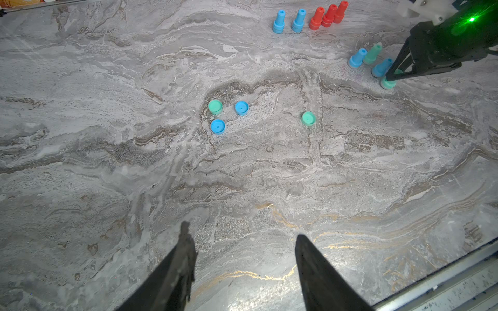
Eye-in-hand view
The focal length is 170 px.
Is the gripper's aim off the blue cap seen at [241, 105] by no more than 1.8cm? Reply YES or NO.

YES.

Is the gripper's aim off the teal round plastic cap seen at [215, 106] by no more than 2cm? Reply YES or NO.

NO.

Given the gripper's current pointing direction, how far ahead of the fingertips is the teal round plastic cap seen at [215, 106]?

26.6cm.

Distance the end effector must still advance to draw level with the blue cap seen at [241, 105]?

27.2cm.

